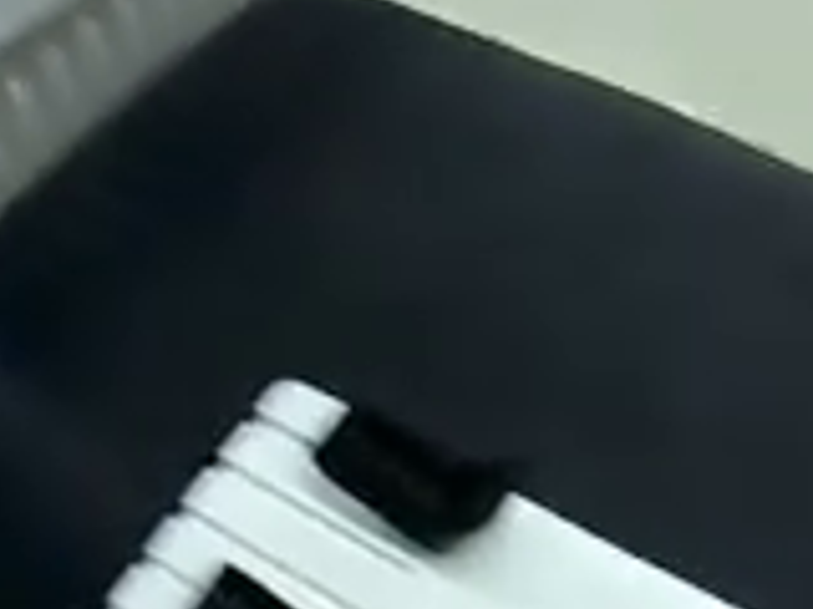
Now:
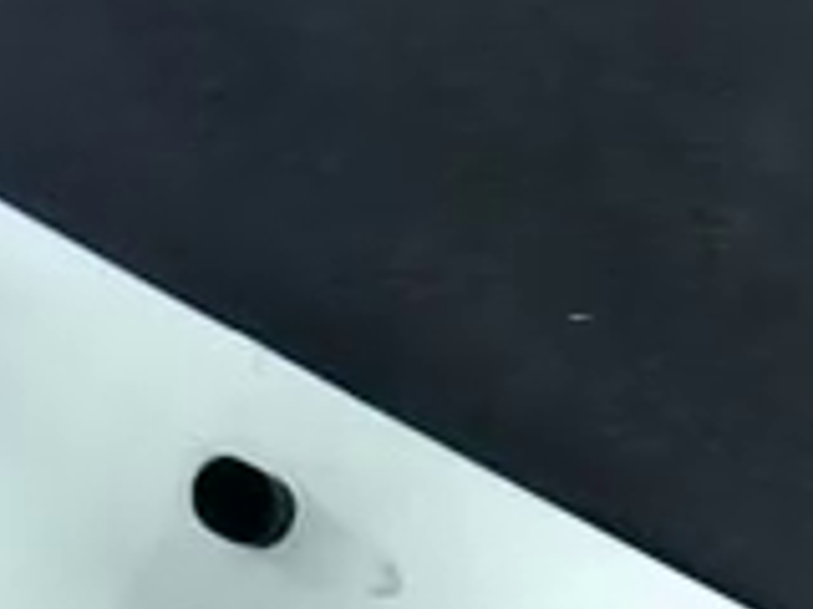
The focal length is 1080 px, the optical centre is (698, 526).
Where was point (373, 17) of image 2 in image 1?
out of view
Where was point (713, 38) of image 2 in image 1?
out of view
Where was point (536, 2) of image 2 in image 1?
out of view
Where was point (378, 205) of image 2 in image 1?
out of view
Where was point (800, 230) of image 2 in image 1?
out of view
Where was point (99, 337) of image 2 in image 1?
out of view
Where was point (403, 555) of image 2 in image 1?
out of view
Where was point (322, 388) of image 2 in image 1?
out of view
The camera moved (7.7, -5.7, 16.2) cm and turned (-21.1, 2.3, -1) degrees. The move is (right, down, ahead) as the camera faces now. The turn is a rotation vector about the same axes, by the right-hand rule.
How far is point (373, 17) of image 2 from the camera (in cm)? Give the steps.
Same point in image 1: out of view, so can't triangulate
Estimated depth ≈ 15.2 cm
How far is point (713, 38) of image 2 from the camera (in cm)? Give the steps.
Same point in image 1: out of view, so can't triangulate
Estimated depth ≈ 16.0 cm
